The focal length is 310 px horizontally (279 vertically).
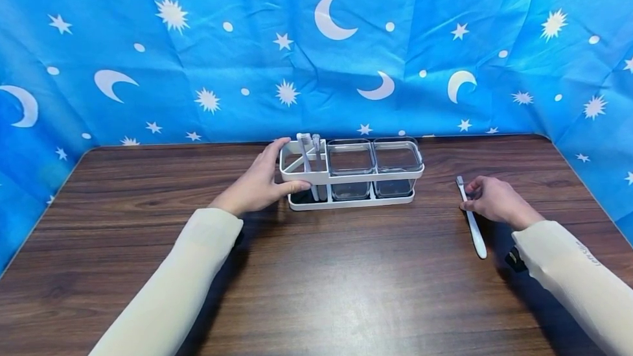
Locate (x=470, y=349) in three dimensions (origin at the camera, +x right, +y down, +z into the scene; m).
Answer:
(0.204, 0.252, 0.374)

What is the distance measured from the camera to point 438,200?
21.28 inches

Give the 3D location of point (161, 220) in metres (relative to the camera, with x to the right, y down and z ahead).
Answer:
(-0.268, 0.083, 0.576)

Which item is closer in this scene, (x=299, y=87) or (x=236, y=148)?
(x=299, y=87)

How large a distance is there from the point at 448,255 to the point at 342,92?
376 mm

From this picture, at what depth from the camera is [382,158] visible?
63.1cm

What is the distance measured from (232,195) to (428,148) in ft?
1.410

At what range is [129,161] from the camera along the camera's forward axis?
680 millimetres

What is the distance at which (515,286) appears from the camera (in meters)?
0.418

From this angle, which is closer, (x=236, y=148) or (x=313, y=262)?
(x=313, y=262)

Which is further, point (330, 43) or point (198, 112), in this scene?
point (198, 112)

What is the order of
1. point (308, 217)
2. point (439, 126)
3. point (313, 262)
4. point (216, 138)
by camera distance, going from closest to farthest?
1. point (313, 262)
2. point (308, 217)
3. point (439, 126)
4. point (216, 138)

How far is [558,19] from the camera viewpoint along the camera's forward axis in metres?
0.483

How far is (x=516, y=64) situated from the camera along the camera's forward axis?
527mm

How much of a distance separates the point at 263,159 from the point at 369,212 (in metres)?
0.206

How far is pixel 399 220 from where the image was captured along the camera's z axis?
51.7 centimetres

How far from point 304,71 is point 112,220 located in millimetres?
441

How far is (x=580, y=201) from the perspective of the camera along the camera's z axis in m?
0.517

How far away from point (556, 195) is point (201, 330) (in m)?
0.648

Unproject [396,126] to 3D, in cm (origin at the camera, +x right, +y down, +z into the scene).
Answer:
(16.3, -11.7, 61.6)

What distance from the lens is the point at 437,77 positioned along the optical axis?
552mm

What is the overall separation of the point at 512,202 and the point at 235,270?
0.431 meters

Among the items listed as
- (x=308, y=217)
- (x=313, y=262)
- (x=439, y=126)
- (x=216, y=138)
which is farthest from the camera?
(x=216, y=138)
